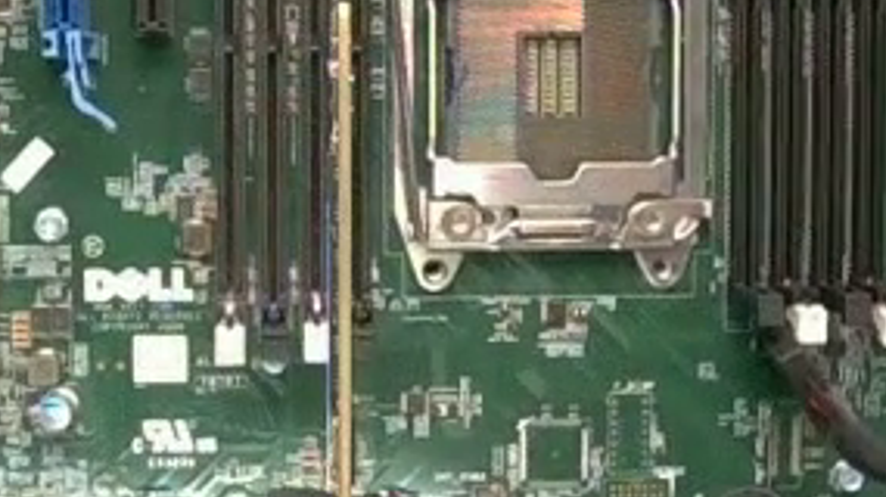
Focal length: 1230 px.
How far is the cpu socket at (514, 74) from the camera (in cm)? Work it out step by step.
Actual size ≈ 7.5 cm
Endpoints: (395, 76), (703, 72)
Size in pixels = sqrt((703 - 395)^2 + (76 - 72)^2) = 308 px
Depth = focal length * actual size / size in pixels = 1230 * 7.5 / 308 = 30.0 cm
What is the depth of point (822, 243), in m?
0.296
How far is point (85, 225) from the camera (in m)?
0.299
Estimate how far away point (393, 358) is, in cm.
30.2
